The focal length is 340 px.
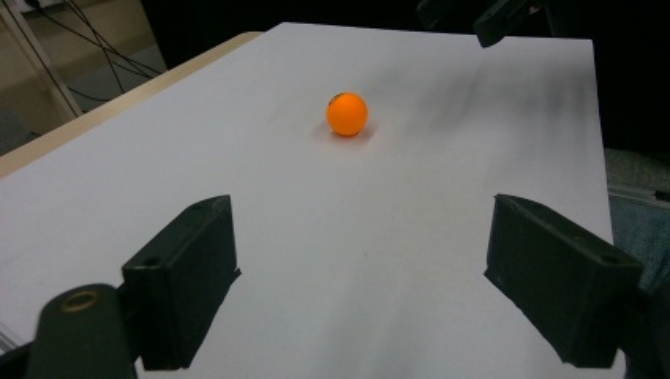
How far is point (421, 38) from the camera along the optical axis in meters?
0.572

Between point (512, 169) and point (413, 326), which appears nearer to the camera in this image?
point (413, 326)

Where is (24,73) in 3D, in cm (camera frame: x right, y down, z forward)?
(-105.3, -39.4, 115.8)

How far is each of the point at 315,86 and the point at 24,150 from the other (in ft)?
1.181

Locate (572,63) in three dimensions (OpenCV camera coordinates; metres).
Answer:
(0.319, -0.167, 0.452)

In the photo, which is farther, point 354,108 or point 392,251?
point 354,108

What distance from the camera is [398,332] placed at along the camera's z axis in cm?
18.9

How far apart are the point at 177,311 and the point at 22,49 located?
151.7 cm

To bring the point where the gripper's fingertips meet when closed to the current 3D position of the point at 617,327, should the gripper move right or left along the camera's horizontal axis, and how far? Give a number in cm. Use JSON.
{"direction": "right", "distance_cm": 4.5}

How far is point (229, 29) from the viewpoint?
1190 millimetres

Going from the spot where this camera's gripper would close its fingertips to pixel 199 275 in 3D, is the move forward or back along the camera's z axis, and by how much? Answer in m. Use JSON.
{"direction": "back", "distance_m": 0.040}

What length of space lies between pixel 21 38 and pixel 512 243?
60.76 inches

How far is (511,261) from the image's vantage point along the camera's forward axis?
3.53 inches

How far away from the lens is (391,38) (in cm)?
57.5

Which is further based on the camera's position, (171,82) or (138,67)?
(138,67)

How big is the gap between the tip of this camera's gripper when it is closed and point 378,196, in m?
0.164

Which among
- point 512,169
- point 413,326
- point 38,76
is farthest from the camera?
point 38,76

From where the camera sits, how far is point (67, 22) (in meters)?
1.259

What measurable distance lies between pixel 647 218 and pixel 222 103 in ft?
1.583

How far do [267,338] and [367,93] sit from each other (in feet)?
1.025

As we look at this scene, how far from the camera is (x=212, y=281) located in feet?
0.257

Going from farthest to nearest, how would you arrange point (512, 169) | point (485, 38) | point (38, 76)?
point (38, 76), point (512, 169), point (485, 38)

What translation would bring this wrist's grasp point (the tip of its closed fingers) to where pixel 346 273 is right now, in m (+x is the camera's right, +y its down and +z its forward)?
(-0.002, 0.048, 0.108)

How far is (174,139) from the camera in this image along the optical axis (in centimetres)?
36.2

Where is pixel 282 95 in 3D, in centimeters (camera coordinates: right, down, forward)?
(-6.4, -11.7, 42.9)

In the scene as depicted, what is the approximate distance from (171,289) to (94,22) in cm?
169.1

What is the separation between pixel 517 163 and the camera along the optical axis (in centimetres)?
29.7
